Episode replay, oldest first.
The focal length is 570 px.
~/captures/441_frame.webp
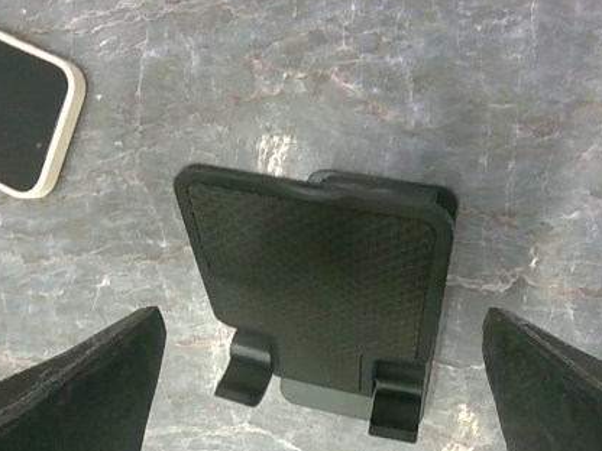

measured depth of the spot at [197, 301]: 29.2 cm.
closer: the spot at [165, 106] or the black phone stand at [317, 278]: The black phone stand at [317, 278].
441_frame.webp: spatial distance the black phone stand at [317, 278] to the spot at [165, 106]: 17.5 cm.
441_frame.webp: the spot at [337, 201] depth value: 12.5 cm.
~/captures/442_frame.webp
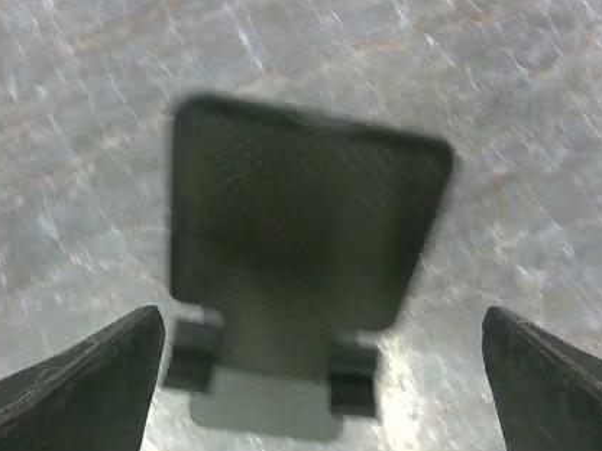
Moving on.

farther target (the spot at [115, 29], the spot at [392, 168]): The spot at [115, 29].
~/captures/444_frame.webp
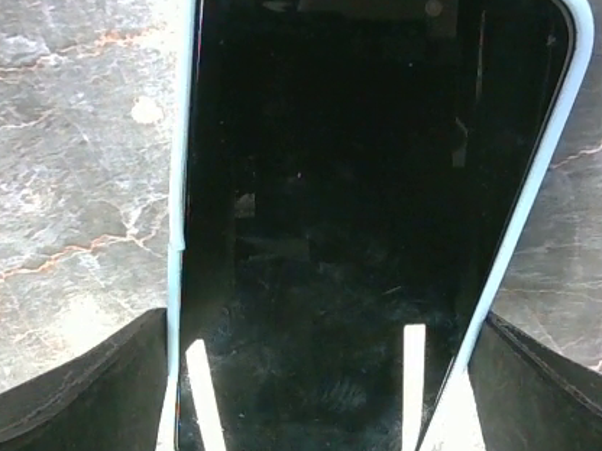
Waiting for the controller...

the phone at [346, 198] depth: 12.4 cm.
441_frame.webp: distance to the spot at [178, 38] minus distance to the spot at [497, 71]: 3.9 cm.
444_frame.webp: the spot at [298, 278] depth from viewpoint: 13.5 cm.
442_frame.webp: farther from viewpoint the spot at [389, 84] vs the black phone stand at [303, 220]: The spot at [389, 84].
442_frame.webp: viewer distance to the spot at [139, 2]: 27.2 cm.
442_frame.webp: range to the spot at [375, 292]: 13.9 cm.
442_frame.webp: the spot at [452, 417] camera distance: 26.1 cm.
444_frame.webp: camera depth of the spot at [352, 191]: 12.3 cm.
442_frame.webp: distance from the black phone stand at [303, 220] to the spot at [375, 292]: 2.8 cm.
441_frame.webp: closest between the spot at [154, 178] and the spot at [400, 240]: The spot at [400, 240].
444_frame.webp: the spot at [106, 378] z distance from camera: 10.1 cm.
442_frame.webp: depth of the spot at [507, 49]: 27.4 cm.
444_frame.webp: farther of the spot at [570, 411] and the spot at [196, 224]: The spot at [196, 224].
